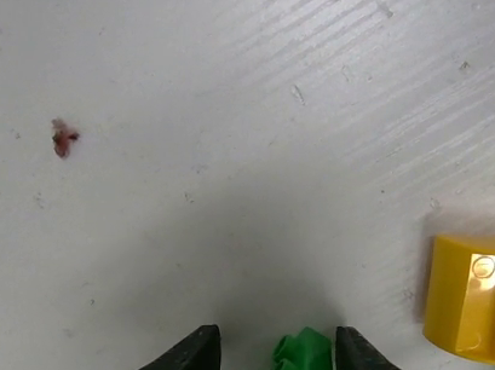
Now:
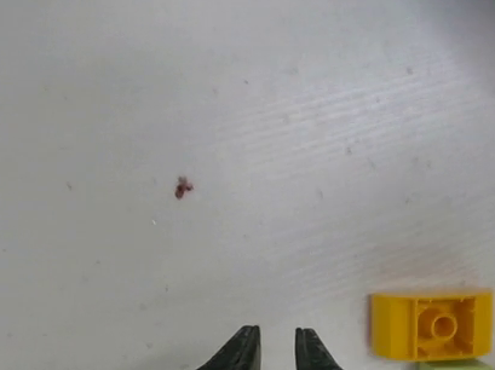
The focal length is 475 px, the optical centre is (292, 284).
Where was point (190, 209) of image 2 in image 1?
[84, 168]
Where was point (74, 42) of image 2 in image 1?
out of view
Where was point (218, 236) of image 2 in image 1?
[144, 206]
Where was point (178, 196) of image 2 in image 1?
[60, 152]
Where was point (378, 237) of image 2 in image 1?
[418, 149]
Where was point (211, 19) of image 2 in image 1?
out of view
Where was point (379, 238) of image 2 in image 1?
[420, 151]
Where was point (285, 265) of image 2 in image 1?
[263, 231]
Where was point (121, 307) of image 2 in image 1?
[40, 339]
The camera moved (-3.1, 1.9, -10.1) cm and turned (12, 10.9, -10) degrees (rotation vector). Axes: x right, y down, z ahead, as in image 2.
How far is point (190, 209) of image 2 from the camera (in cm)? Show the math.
Match in image 1: (84, 168)
Lens distortion: small
Corrected for the turn = (84, 168) rotated by (-12, -10.9, 10) degrees = (-7, 218)
Shift in x = -7 - 190 = -197 px
Pixels from centre = -7 - 292 = -299 px
Depth = (focal length * move right - pixels from centre * move ahead) / shift = (475 * (-3.1) - (-299) * (-10.1)) / (-197) = (-1472.5 - 3019.9) / (-197) = -4492.4 / (-197) = 22.8 cm
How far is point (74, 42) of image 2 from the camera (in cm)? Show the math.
Match in image 1: out of view, so can't triangulate
Depth ~ 21.5 cm
